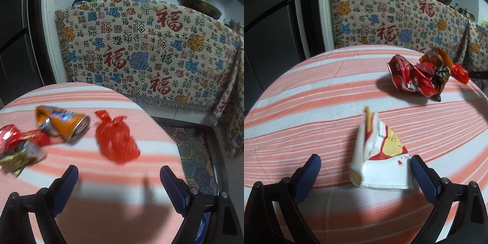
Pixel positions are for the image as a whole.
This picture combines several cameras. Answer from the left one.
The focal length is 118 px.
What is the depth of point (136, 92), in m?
0.637
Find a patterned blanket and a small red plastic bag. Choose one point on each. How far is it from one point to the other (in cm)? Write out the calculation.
Patterned blanket: pixel (149, 58), depth ≈ 46.2 cm
Small red plastic bag: pixel (116, 140), depth ≈ 16.3 cm
Offset across the image ≈ 39.1 cm
Depth offset = 46.2 - 16.3 = 29.9 cm
Straight-line distance = √(offset across the image² + depth offset²) = √(39.1² + 29.9²) = 49.2 cm
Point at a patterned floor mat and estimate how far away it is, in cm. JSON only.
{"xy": [193, 146], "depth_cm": 72.4}
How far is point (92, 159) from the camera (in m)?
0.178
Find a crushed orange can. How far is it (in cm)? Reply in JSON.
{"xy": [63, 125], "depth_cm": 15.6}
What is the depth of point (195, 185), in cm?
54.1
